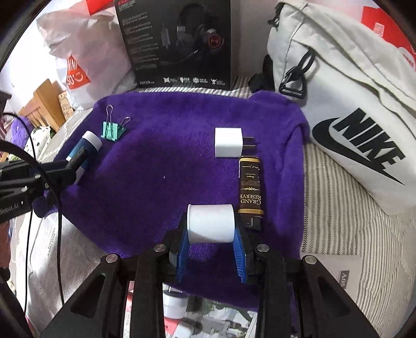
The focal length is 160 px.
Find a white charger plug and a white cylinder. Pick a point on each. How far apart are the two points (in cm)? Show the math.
White charger plug: at (229, 142), depth ~ 15.7 cm
White cylinder: at (211, 224), depth ~ 10.0 cm
Gap across the image ~ 6.7 cm
Depth gap = 15.7 - 10.0 = 5.7 cm
Total distance = sqrt(gap across the image**2 + depth gap**2) = sqrt(6.7**2 + 5.7**2) = 8.8 cm
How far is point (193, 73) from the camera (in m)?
0.25
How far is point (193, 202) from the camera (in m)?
0.15
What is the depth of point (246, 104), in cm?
18.3
